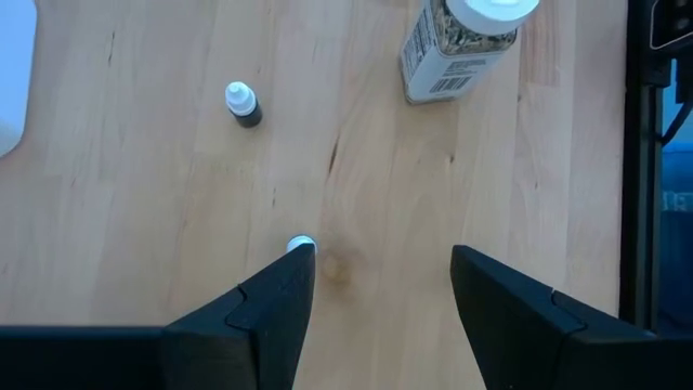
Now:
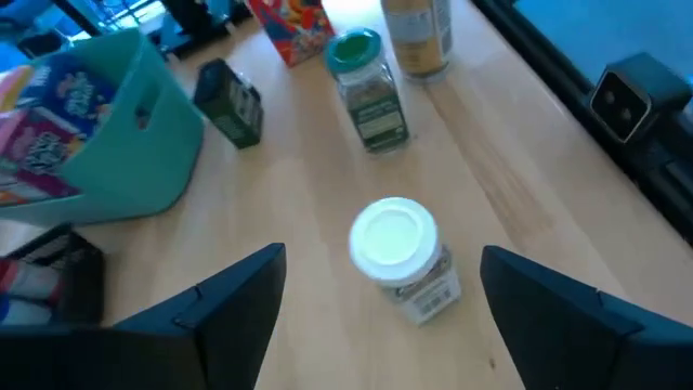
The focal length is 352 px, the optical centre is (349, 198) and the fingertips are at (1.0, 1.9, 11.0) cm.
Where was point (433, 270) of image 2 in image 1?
[495, 40]
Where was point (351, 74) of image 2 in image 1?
out of view
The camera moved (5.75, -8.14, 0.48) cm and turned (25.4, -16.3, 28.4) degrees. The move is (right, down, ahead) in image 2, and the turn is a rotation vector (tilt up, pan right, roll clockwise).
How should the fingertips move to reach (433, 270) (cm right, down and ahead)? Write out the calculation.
Match in image 1: (495, 40)
Lens distortion: small
Corrected for the turn = (495, 40) rotated by (-25.4, 16.3, -28.4) degrees = (536, 119)
Parallax in y = 119 - 270 = -151 px
Pixels from centre = 119 - 198 = -79 px
Depth = (focal length * move down - pixels from centre * move ahead) / parallax = (352 * (-8.14) - (-79) * 0.48) / (-151) = (-2865.28 - (-37.92)) / (-151) = -2827.36 / (-151) = 18.7 cm
Right of the camera = (x - centre x) * depth / focal length = (433 - 349) * 18.7 / 352 = 4.5 cm
Down from the camera = (y - centre y) * depth / focal length = (270 - 198) * 18.7 / 352 = 3.8 cm
From the fingertips = (right, down, depth) - fingertips = (4.5, 3.8, 18.7) - (1.0, 1.9, 11.0) = (3.5, 1.9, 7.7) cm
Between the fingers? no
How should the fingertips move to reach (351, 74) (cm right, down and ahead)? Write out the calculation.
Match in image 1: out of view, so can't triangulate
Estimated depth ≈ 25.3 cm
Right of the camera = (x - centre x) * depth / focal length = (351 - 349) * 25.3 / 352 = 0.1 cm
Down from the camera = (y - centre y) * depth / focal length = (74 - 198) * 25.3 / 352 = -8.9 cm
From the fingertips = (right, down, depth) - fingertips = (0.1, -8.9, 25.3) - (1.0, 1.9, 11.0) = (-0.9, -10.8, 14.3) cm
Between the fingers? no
